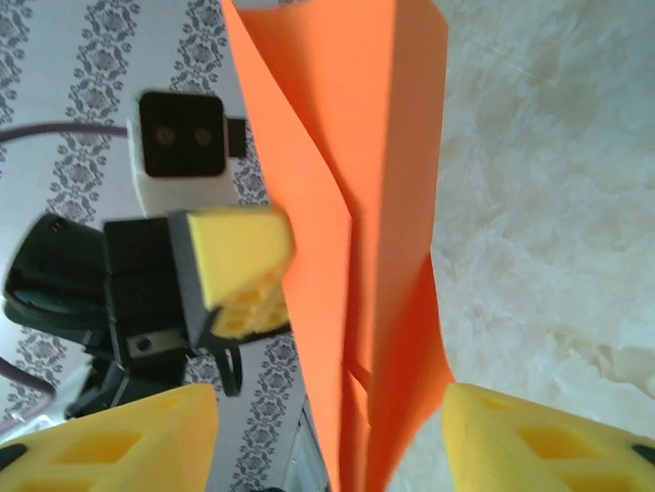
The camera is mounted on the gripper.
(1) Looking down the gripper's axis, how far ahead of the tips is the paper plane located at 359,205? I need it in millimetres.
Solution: Something like 34 millimetres.
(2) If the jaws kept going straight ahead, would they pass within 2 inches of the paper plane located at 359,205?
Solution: yes
